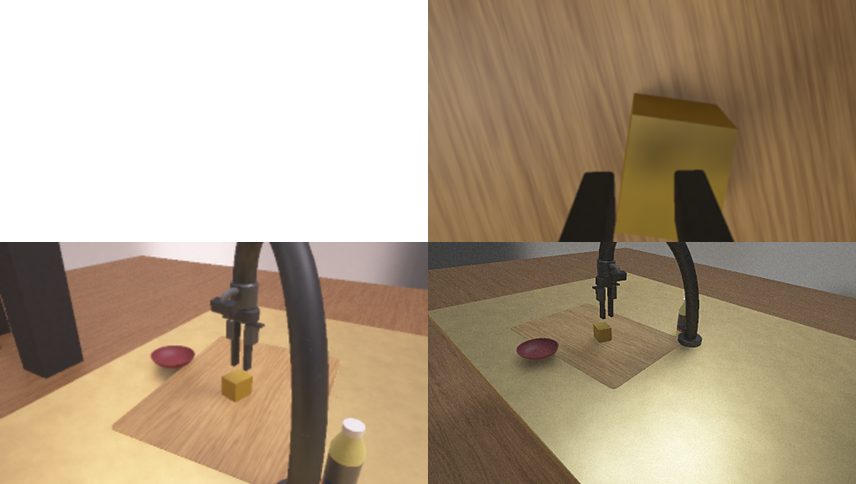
depth of the block near [666, 151]
Use inches. Round it. Leave out the unit. Answer: 7
What's the as-the-crow-flies distance from the block near [666, 151] to the spot at [520, 24] (inches)? Round it. Leave out the unit. Answer: 4
What's the distance between the spot at [504, 208] and the spot at [565, 55] (inches)? Round it. Leave out the unit. Answer: 4
please estimate depth for the spot at [783, 169]
Use inches. Round it. Leave out the unit. Answer: 10
